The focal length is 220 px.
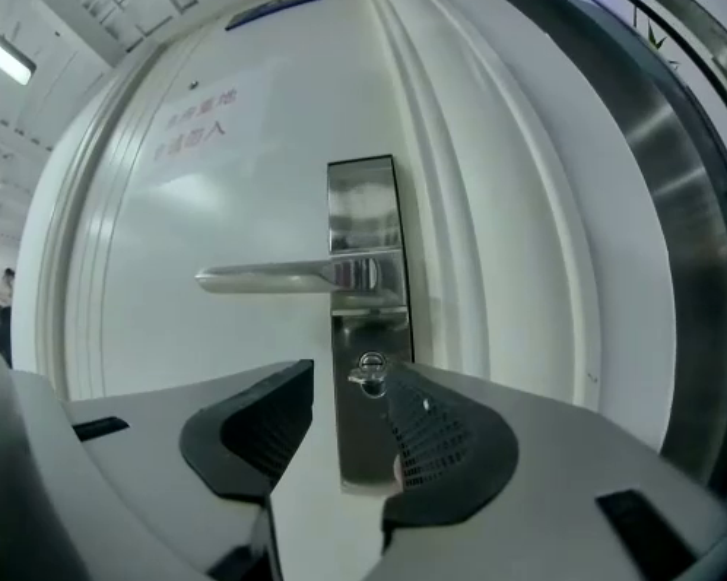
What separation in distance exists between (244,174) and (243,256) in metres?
0.108

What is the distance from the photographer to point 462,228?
0.157 metres

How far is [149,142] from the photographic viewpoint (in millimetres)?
256

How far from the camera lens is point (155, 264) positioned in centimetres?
22.4

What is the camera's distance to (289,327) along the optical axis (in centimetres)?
20.0

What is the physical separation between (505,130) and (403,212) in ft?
0.386

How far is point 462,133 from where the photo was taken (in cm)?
15.7

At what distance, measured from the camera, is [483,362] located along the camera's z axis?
0.146 metres

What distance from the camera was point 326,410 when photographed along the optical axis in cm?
18.9

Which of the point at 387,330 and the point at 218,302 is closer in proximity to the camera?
the point at 387,330

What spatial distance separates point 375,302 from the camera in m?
0.185

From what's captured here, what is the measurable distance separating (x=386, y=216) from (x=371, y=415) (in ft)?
0.561

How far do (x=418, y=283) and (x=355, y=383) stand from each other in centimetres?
9.8

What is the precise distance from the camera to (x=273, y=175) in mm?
218

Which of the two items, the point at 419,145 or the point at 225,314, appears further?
the point at 225,314

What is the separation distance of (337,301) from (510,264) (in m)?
0.136

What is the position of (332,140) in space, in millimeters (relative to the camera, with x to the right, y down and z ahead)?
(-33, -170, 214)

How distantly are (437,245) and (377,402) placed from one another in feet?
0.439

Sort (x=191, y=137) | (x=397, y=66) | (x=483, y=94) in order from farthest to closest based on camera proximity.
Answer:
1. (x=191, y=137)
2. (x=397, y=66)
3. (x=483, y=94)

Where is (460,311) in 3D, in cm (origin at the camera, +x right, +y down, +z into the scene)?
(6.9, 1.6, 15.5)

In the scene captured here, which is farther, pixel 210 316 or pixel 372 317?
pixel 210 316

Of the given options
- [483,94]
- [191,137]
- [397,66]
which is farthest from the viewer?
[191,137]

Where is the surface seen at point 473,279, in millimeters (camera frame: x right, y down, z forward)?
(79, -6, 153)
